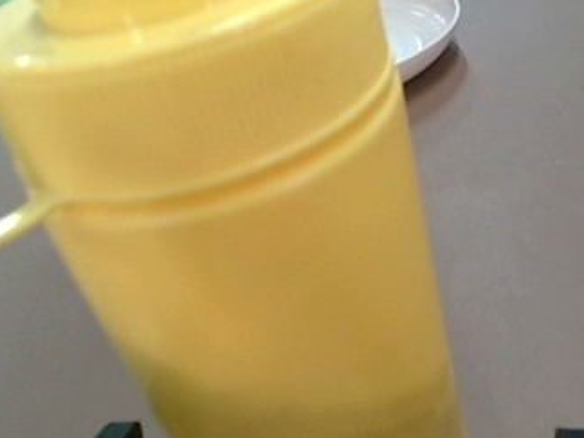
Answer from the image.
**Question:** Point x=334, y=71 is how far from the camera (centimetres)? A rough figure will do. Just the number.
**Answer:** 9

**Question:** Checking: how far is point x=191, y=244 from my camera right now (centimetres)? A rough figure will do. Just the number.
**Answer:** 10

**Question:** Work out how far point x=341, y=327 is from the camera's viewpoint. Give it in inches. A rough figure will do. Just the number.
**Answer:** 4

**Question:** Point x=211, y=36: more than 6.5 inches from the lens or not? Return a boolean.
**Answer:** false

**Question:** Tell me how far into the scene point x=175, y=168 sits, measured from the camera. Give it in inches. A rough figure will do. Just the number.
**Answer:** 4

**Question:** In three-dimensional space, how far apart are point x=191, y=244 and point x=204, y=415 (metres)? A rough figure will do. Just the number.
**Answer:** 0.04

